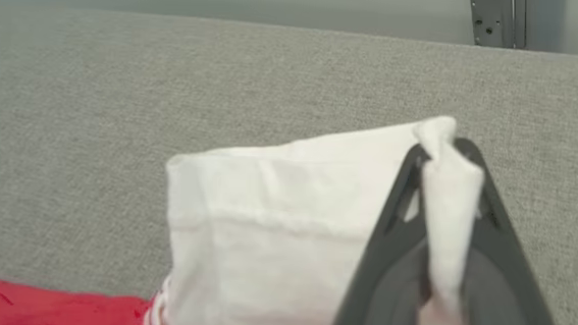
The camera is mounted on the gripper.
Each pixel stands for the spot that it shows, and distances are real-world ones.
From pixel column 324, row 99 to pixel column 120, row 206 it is 10.6 cm.
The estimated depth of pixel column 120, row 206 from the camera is 25.8 cm.
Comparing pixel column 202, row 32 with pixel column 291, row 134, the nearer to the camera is pixel column 291, row 134.
